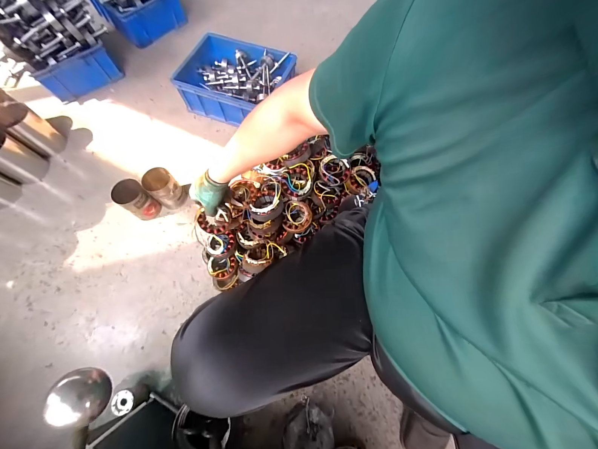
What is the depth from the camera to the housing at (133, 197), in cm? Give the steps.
Edge pixels: (115, 184), (159, 213)
Real size across the view ≈ 17.8 cm
Size in the image = √((159 − 115)² + (213 − 184)²) = 53 px
Focal length ≈ 260 px
Distance from the camera = focal length × real size / size in the image = 260 × 17.8 / 53 = 87.3 cm
